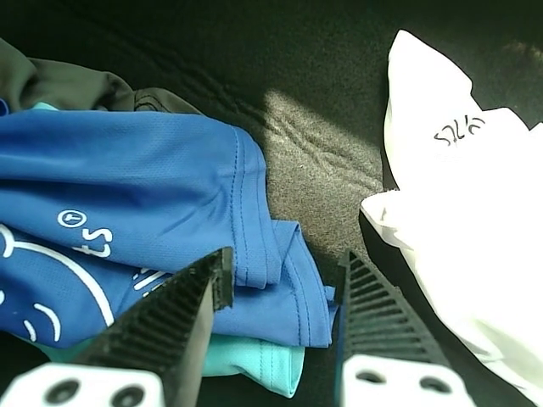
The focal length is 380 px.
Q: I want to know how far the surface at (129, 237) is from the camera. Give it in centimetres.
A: It's about 18.7 cm away.
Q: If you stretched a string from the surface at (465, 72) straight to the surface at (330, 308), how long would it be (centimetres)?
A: That's roughly 16.3 cm.
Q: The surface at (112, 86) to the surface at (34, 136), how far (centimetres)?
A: Looks like 6.4 cm.
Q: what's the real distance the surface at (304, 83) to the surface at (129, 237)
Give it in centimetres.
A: Roughly 13.8 cm in a straight line.
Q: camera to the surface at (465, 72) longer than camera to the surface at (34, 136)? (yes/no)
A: Yes
